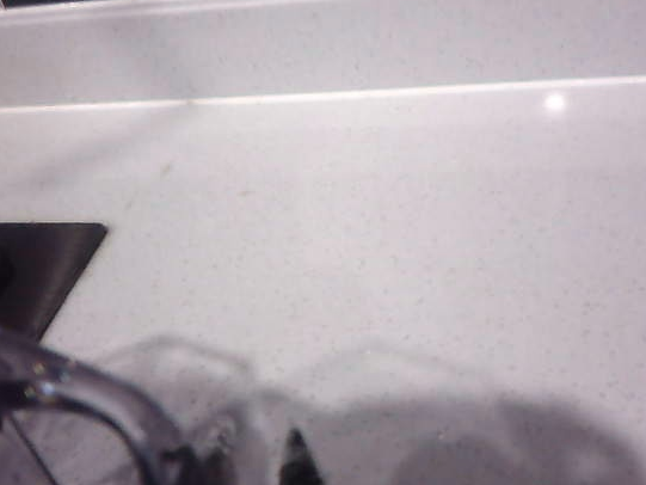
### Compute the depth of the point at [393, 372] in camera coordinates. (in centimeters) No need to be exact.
16 centimeters, roughly.

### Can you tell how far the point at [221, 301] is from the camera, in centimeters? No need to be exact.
About 19 centimeters from the camera.

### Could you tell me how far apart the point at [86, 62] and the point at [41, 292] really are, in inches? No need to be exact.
The distance is about 6 inches.

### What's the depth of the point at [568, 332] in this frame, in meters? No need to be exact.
0.17 meters or so.

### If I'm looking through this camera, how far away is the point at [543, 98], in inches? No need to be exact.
Around 11 inches.

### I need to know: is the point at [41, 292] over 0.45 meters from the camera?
Nope

